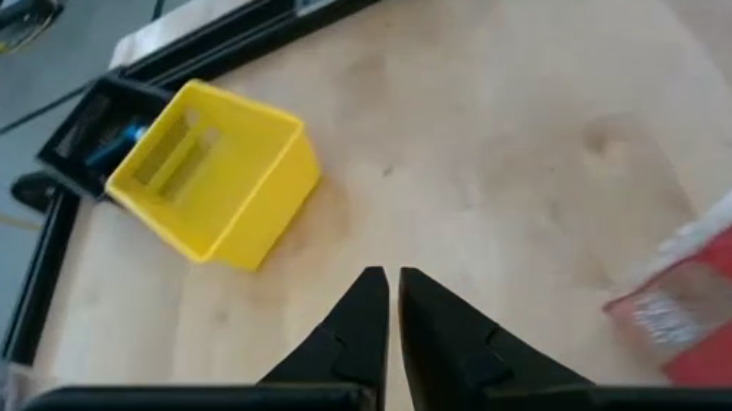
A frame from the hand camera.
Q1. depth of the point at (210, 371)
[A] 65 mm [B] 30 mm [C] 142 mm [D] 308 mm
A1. [D]

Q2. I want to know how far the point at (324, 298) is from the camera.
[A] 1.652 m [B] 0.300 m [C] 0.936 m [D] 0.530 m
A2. [B]

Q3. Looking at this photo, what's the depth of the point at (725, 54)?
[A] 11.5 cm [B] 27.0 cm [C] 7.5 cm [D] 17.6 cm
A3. [B]

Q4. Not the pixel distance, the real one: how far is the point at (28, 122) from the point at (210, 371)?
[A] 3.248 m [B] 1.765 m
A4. [A]

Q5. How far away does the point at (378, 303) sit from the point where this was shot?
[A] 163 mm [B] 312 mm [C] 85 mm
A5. [C]

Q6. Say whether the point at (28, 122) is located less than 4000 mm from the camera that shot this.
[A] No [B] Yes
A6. [B]

